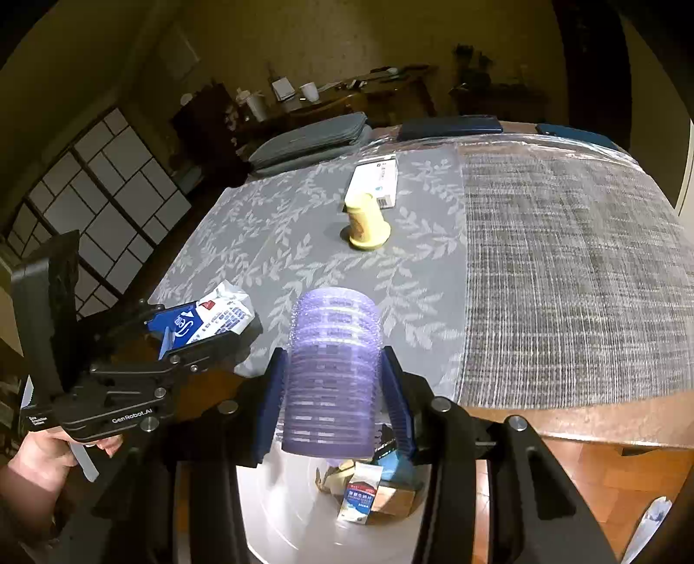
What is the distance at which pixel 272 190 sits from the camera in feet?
1.28

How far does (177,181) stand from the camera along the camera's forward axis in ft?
8.91

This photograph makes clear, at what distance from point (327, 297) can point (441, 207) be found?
0.18 m

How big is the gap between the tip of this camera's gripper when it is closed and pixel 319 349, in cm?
3.2

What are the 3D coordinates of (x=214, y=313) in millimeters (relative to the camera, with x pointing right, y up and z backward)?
(-80, -14, -166)

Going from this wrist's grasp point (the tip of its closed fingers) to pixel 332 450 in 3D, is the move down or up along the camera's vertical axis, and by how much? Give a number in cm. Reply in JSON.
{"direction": "down", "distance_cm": 2.1}

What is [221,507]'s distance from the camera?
0.04 metres

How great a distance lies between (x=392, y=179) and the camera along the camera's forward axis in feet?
0.84

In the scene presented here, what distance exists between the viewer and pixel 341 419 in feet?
0.29

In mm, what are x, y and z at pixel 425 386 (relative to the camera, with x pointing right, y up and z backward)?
(33, -34, -88)

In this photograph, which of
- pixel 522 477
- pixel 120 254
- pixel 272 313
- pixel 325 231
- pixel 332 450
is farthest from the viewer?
pixel 120 254

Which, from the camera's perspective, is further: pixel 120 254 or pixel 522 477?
pixel 120 254

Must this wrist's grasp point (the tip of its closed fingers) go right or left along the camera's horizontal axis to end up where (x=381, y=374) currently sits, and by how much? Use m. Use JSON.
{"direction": "right", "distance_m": 0.019}

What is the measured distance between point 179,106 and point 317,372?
3.69m

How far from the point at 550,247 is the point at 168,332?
0.30 meters

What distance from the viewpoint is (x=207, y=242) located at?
1.224ft

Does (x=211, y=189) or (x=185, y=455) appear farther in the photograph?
(x=211, y=189)

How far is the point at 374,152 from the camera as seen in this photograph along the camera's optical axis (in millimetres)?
346

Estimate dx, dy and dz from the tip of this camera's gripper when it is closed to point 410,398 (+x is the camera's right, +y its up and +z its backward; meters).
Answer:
(0.025, 0.001, 0.048)

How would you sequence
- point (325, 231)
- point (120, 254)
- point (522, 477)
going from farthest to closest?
point (120, 254), point (325, 231), point (522, 477)

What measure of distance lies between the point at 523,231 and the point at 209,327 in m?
0.25

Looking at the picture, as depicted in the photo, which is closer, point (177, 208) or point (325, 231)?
point (325, 231)

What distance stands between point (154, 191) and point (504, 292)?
10.860ft

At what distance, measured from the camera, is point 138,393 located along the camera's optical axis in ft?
0.35

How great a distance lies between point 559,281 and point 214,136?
10.234 ft

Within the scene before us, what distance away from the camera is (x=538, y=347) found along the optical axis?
0.417 ft

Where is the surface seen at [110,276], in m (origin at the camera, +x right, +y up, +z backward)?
(-2.414, 0.167, -2.135)
